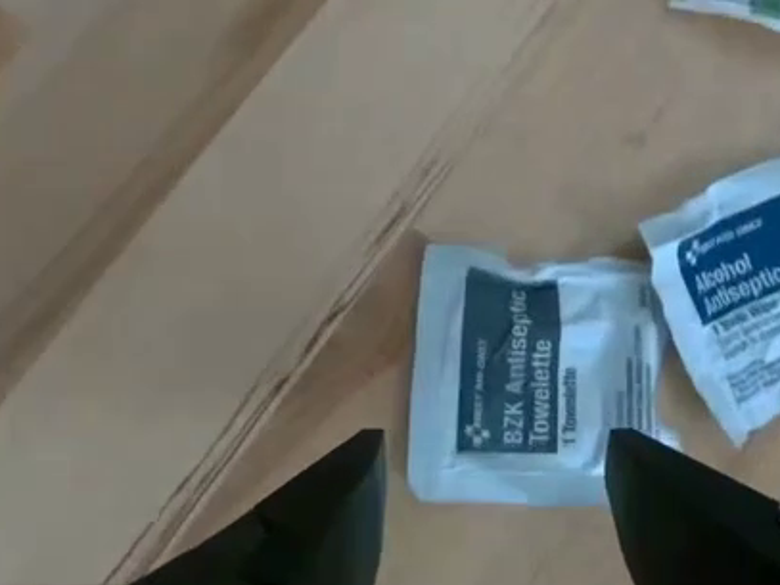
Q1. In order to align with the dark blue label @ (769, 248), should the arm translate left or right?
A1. right

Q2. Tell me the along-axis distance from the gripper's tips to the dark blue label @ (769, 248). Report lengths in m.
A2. 0.034

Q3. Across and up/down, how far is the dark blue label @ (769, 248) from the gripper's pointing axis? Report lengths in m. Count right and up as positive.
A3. [0.058, 0.029]

